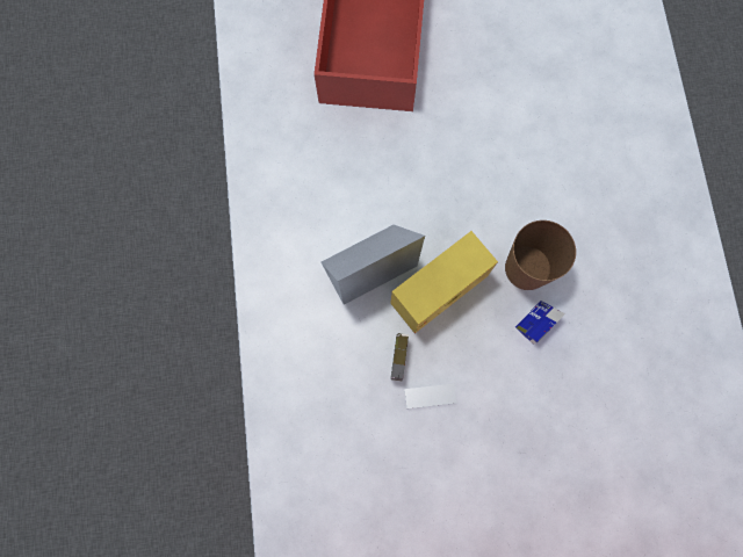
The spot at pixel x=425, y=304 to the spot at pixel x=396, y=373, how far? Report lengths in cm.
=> Approximately 11.0 cm.
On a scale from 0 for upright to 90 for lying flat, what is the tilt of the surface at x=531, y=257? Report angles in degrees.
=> Approximately 90 deg.
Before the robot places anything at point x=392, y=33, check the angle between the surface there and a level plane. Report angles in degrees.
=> Approximately 0 deg.
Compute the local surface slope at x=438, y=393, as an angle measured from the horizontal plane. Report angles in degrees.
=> Approximately 0 deg.
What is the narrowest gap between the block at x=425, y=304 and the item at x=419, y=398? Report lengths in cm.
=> Approximately 8.1 cm.
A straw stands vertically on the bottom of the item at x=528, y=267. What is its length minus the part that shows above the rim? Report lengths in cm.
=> Approximately 10.4 cm.
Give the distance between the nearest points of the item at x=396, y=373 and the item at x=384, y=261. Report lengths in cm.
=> Approximately 8.1 cm.
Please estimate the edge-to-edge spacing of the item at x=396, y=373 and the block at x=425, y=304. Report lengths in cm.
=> Approximately 1.3 cm.
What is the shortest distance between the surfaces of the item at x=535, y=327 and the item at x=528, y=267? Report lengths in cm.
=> Approximately 1.9 cm.
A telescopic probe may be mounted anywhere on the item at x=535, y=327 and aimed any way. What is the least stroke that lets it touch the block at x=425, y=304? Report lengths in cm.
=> Approximately 8.3 cm.
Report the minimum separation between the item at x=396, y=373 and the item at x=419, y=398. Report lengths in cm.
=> Approximately 1.3 cm.
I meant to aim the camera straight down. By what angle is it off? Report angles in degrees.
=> Approximately 13 deg.
